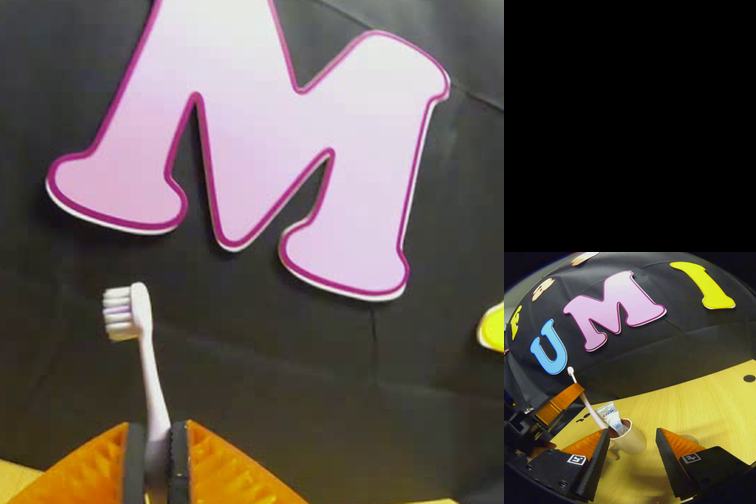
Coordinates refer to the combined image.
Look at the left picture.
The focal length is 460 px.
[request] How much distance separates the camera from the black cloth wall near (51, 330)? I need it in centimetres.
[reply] Approximately 36.6 centimetres
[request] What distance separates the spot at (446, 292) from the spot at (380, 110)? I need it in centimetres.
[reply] Approximately 23.6 centimetres
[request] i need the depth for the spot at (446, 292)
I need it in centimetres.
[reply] Approximately 48.4 centimetres
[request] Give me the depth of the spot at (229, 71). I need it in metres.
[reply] Approximately 0.369 metres
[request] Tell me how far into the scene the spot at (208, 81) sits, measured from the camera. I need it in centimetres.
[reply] Approximately 36.4 centimetres
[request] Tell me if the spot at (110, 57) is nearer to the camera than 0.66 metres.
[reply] Yes
